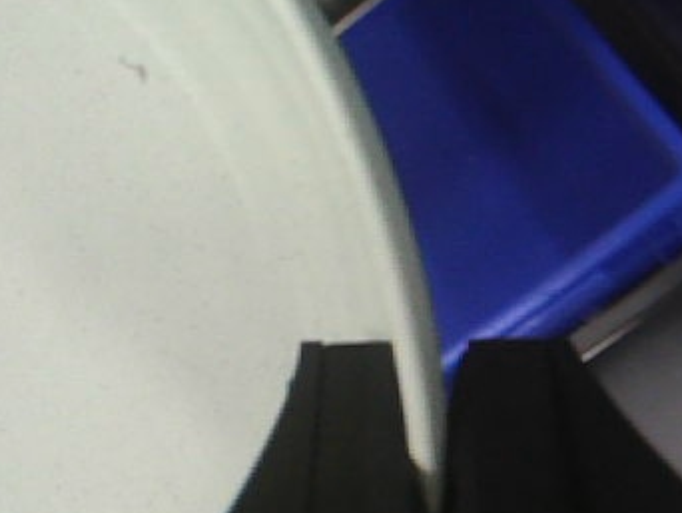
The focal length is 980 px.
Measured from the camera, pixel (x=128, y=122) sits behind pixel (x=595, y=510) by 0.075 meters.
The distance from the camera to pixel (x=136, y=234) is 0.160 meters.
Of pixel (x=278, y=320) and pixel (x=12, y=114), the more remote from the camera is pixel (x=12, y=114).
